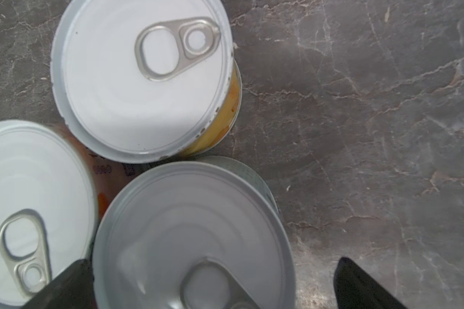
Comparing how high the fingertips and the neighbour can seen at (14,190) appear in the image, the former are lower.
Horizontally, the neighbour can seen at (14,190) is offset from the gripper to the left.
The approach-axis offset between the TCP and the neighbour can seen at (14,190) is 24 mm.
